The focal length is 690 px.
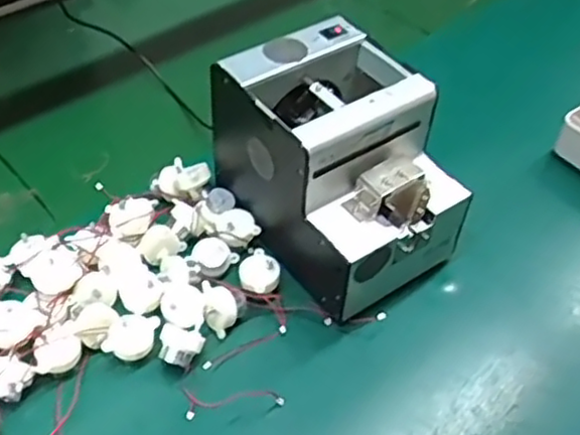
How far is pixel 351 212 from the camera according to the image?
52.0cm

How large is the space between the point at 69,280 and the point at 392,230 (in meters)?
0.24

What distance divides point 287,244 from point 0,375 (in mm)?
233

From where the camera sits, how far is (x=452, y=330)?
0.55 metres

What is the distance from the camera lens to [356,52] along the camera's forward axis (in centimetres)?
56.3

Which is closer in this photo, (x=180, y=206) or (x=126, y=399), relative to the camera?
(x=126, y=399)

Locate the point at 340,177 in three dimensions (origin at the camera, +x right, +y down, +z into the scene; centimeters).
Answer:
(3.9, -3.0, 52.9)

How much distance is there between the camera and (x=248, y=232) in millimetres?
571

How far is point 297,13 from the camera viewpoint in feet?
2.90

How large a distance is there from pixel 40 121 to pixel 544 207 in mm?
530

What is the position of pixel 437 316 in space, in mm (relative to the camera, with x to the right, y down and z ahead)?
(118, 80, 558)

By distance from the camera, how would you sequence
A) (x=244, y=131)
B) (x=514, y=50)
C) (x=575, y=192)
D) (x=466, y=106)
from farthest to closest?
1. (x=466, y=106)
2. (x=514, y=50)
3. (x=575, y=192)
4. (x=244, y=131)

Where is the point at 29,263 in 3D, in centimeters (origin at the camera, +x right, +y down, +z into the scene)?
(-19.7, 3.5, 52.0)

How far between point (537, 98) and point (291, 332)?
2.348 ft

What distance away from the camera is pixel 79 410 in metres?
0.49

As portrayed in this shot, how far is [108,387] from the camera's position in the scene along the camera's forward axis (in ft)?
1.66

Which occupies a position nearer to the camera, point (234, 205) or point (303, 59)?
point (303, 59)

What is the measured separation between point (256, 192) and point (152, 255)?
0.10m

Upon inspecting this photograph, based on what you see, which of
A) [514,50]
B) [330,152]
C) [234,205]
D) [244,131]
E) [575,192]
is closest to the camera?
[330,152]

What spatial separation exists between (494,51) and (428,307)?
1.762 feet

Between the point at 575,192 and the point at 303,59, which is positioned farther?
the point at 575,192

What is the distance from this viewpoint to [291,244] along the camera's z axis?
55.1 cm

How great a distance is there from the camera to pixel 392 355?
52.9 cm
